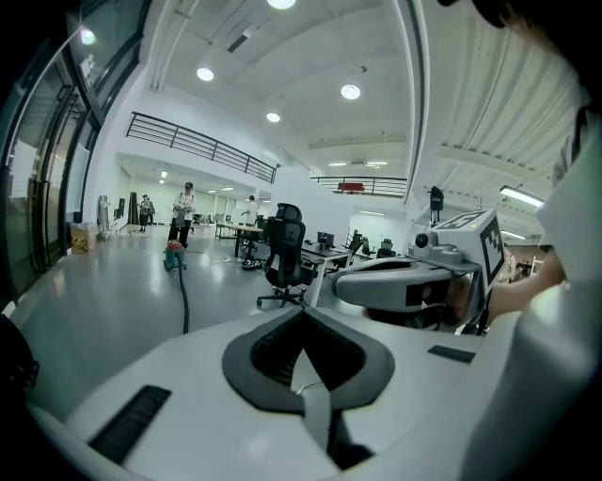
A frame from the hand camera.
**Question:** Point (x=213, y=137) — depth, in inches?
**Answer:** The depth is 165.3 inches.

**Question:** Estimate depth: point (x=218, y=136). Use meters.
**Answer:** It's about 4.357 meters away.

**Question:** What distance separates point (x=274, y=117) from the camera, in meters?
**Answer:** It's about 4.559 meters away.

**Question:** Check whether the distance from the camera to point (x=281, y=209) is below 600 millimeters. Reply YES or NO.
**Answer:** NO

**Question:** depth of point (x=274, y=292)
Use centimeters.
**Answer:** 205.1 centimeters or so.

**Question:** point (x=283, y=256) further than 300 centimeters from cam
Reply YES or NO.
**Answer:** NO

